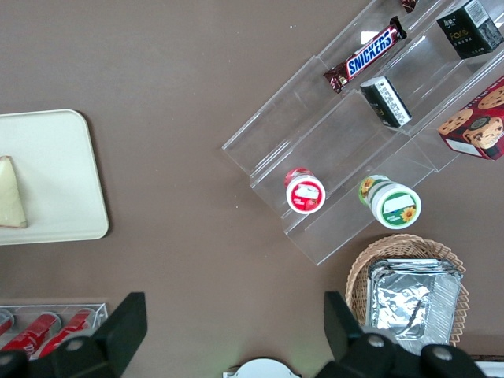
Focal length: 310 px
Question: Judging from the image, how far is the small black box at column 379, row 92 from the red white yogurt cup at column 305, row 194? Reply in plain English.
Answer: Approximately 6.6 in.

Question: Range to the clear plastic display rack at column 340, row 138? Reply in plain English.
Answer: Somewhere near 23.0 in.

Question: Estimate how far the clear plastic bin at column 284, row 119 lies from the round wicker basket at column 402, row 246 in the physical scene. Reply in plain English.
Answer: approx 13.4 in

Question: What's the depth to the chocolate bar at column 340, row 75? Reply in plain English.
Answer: Roughly 18.8 in.

